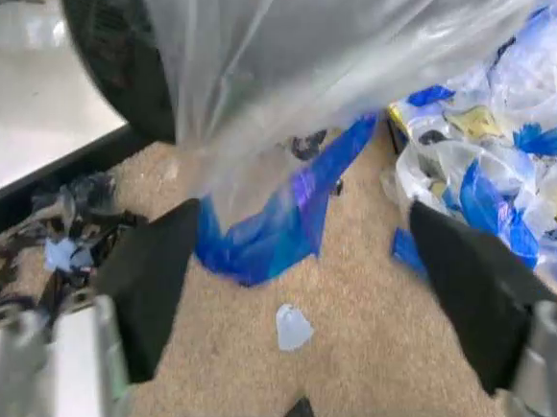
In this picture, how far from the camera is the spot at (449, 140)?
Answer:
622 millimetres
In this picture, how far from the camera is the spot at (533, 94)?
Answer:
651 millimetres
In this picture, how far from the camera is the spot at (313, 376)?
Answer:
429 millimetres
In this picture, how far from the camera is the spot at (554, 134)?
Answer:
598 millimetres
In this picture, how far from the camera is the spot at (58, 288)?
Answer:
388 millimetres
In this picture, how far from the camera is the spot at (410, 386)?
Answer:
461 millimetres
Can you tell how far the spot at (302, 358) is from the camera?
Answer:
436 millimetres
